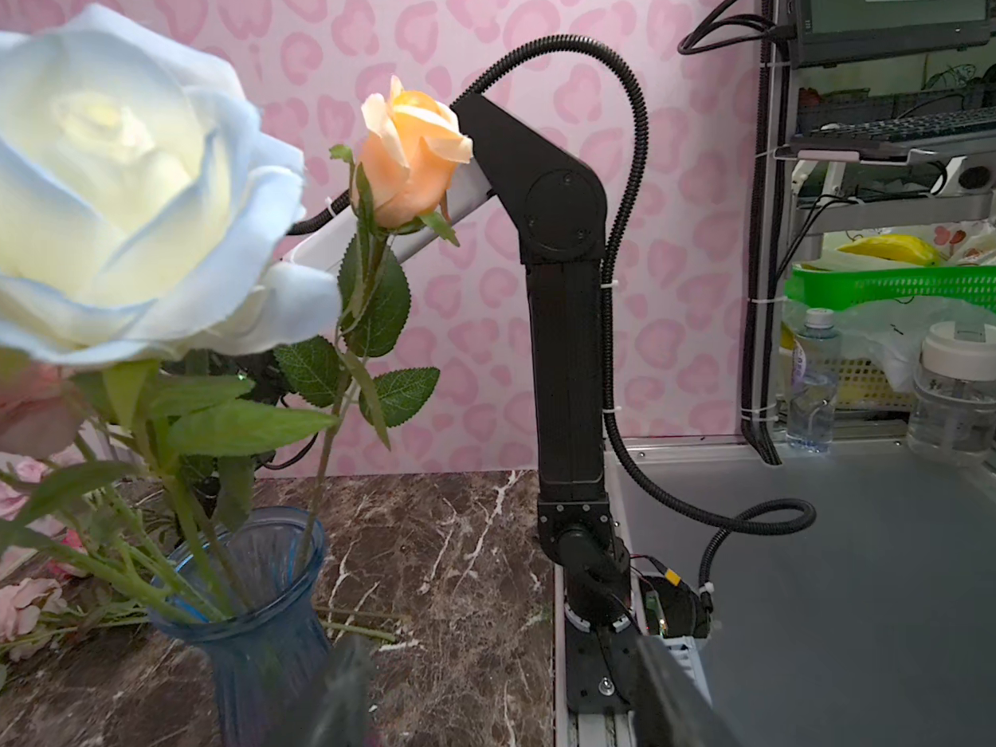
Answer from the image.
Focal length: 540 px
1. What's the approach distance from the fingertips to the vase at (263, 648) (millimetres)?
144 mm
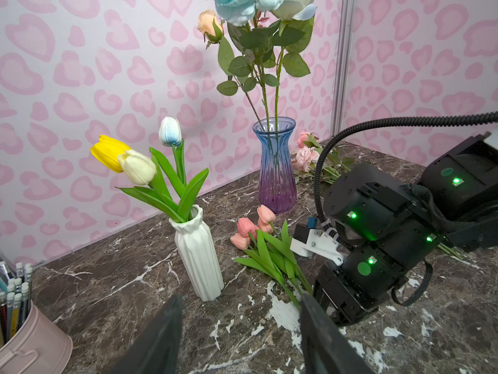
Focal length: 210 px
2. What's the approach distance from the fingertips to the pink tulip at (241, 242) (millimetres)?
313 mm
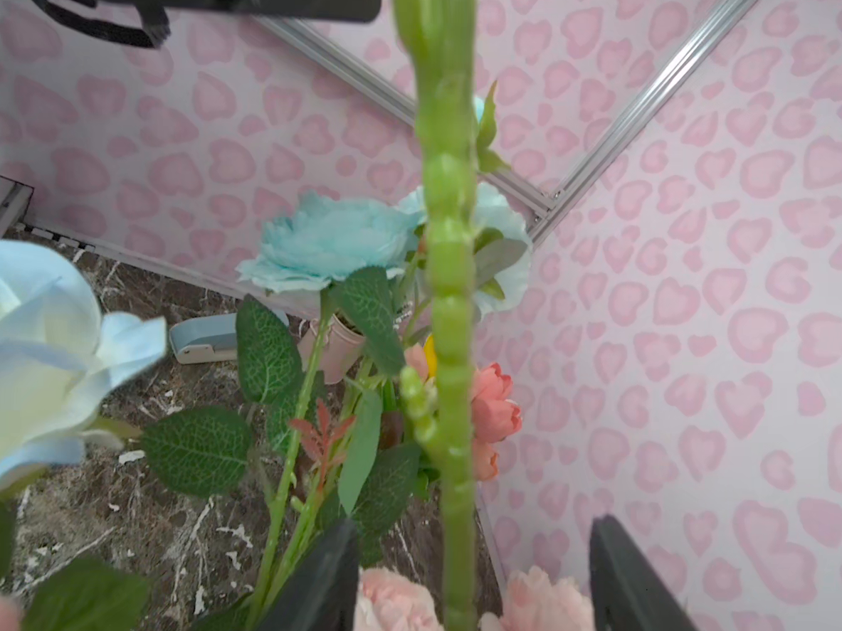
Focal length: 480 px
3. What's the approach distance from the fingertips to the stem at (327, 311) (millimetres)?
101 mm
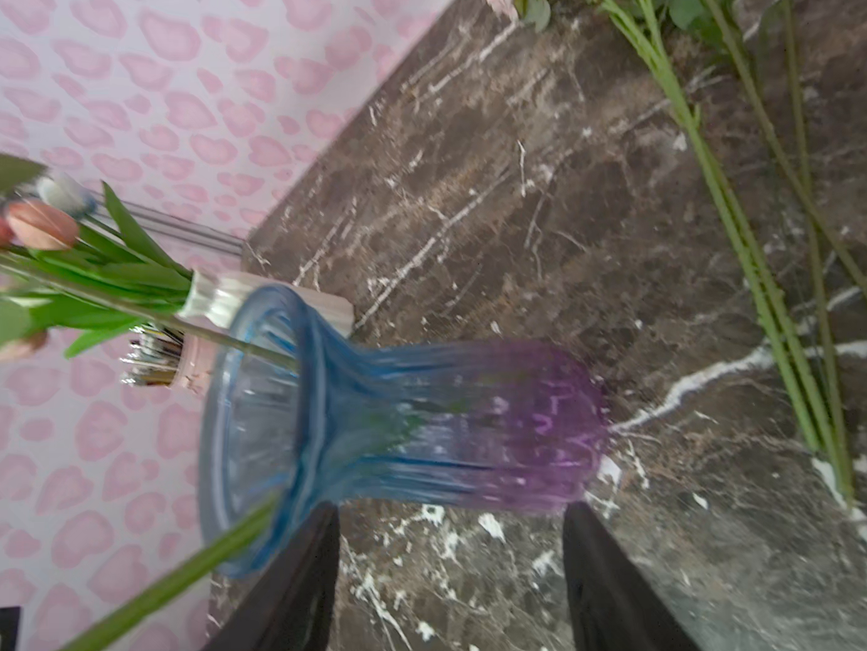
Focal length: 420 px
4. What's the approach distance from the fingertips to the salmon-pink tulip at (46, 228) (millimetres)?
227 mm
